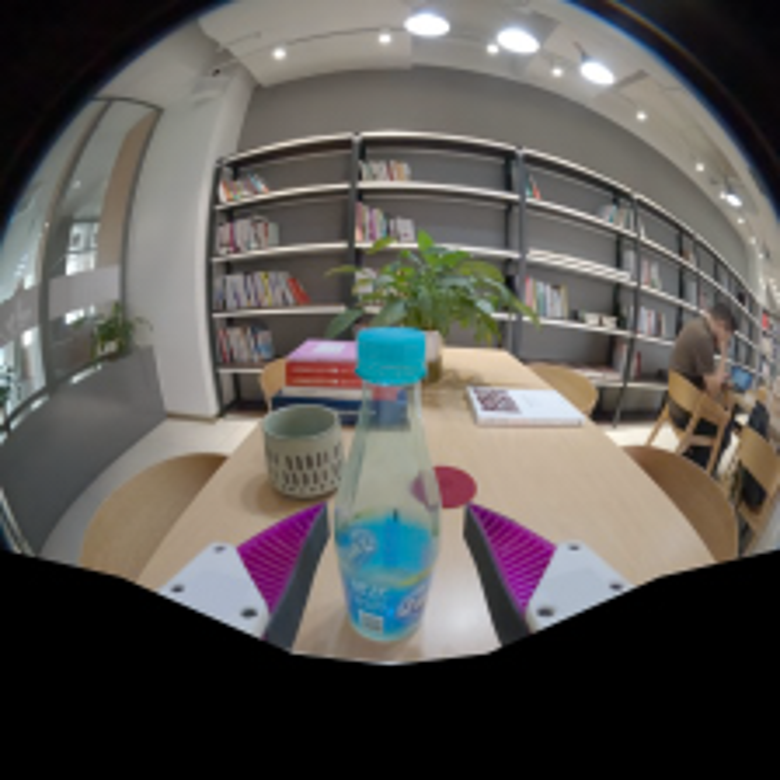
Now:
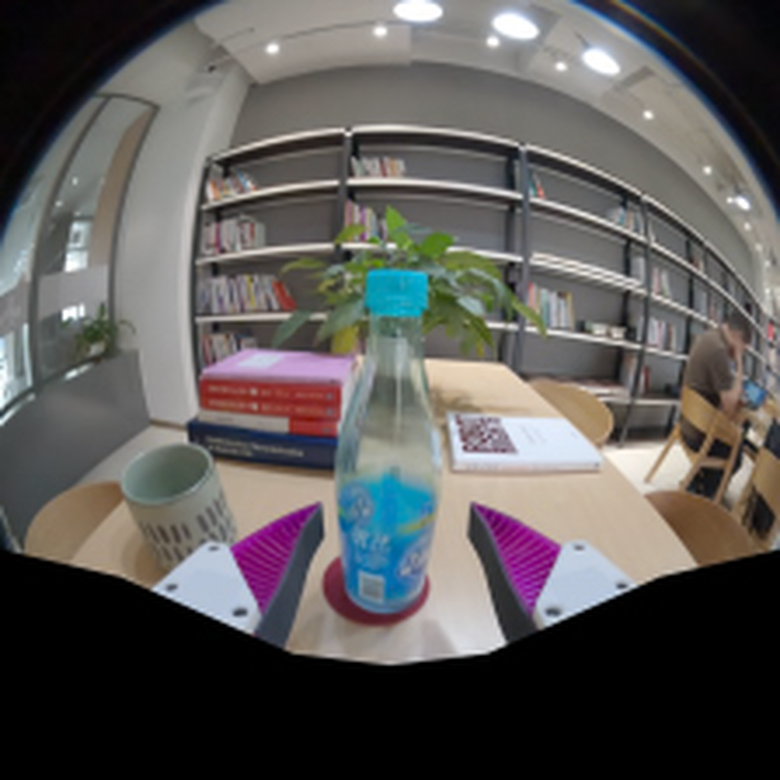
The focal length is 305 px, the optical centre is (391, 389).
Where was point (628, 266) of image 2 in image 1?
[619, 259]
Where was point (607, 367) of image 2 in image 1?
[600, 353]
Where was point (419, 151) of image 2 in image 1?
[423, 155]
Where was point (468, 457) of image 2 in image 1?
[486, 415]
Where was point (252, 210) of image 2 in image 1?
[265, 210]
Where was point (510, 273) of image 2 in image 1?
[508, 267]
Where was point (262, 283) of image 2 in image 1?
[277, 279]
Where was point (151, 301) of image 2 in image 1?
[167, 298]
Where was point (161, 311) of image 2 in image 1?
[178, 308]
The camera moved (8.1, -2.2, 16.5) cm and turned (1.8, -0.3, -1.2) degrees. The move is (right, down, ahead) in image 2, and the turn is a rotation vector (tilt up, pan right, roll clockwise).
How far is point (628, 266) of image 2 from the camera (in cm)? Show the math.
In image 1: (619, 259)
Lens distortion: too large to triangulate
Depth by eye ≈ 169.8 cm
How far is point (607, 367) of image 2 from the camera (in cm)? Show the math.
In image 1: (600, 353)
Lens distortion: too large to triangulate
Depth by eye ≈ 202.4 cm
